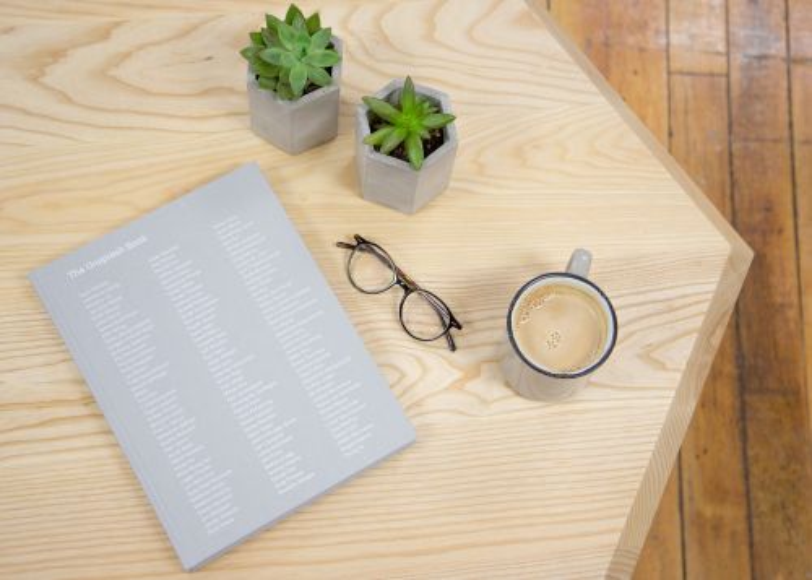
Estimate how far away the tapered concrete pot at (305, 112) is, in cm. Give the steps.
Opposite edges: (254, 133), (341, 59)
Real size ≈ 12.0 cm
Size in pixels = √((341 - 254)² + (133 - 59)²) = 114 px
Focal length ≈ 940 px
Distance from the camera = focal length · real size / size in pixels = 940 · 12.0 / 114 = 98.9 cm
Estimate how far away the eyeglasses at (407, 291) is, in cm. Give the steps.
Opposite edges: (336, 242), (456, 348)
Real size ≈ 17.1 cm
Size in pixels = √((456 - 336)² + (348 - 242)²) = 160 px
Distance from the camera = focal length · real size / size in pixels = 940 · 17.1 / 160 = 100.5 cm
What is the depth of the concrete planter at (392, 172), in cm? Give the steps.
Opposite edges: (404, 80), (404, 213)
Real size ≈ 13.6 cm
Size in pixels = 213 - 80 = 133 px
Distance from the camera = focal length · real size / size in pixels = 940 · 13.6 / 133 = 96.1 cm
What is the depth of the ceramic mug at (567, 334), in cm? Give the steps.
Opposite edges: (572, 253), (571, 396)
Real size ≈ 14.0 cm
Size in pixels = √((572 - 571)² + (396 - 253)²) = 143 px
Distance from the camera = focal length · real size / size in pixels = 940 · 14.0 / 143 = 92.0 cm
